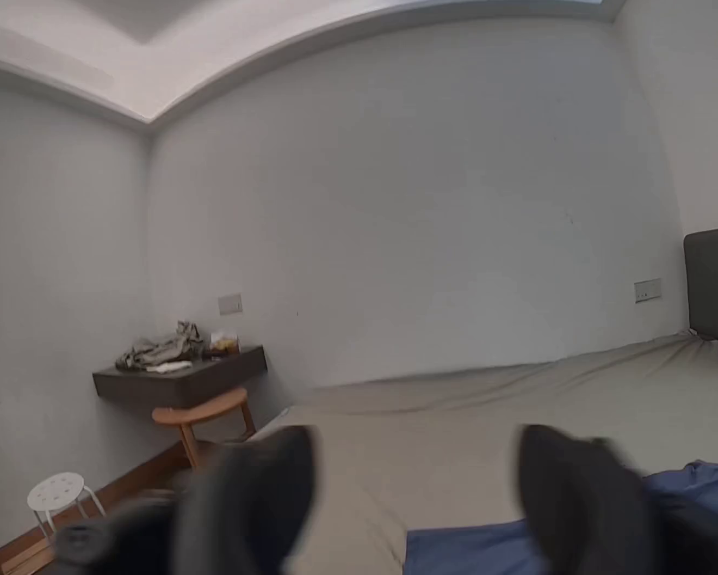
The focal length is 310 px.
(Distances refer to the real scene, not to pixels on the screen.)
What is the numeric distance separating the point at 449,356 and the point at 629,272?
0.974 metres

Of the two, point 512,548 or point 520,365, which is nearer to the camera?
point 512,548

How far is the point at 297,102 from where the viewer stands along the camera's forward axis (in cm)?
153.4

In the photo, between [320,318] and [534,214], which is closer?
[534,214]

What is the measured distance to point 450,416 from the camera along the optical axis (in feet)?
3.082

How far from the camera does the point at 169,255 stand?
186.5 centimetres

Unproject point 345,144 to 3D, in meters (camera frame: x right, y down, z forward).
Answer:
(-0.087, -0.718, 1.459)

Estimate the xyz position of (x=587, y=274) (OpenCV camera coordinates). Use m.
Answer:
(1.027, -0.064, 1.135)

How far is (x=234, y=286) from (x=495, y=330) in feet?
4.591

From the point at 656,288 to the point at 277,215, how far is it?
6.482ft

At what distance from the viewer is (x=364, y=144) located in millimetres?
1428

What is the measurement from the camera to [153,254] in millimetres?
1928

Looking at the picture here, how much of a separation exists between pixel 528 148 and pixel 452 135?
0.367 m

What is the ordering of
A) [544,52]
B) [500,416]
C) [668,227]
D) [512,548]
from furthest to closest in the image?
[544,52] > [668,227] > [500,416] > [512,548]

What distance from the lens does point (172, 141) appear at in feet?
6.079

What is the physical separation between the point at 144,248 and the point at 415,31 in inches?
87.33

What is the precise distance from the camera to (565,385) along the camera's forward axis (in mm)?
906

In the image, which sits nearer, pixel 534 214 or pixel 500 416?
pixel 500 416

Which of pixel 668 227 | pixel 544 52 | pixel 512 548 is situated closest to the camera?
pixel 512 548

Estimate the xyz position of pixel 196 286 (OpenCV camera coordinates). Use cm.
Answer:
(-102.4, -1.2, 179.2)

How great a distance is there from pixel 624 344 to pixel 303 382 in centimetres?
164.7

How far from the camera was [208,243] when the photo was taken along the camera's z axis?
1746 millimetres

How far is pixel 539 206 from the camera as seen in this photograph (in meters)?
1.194
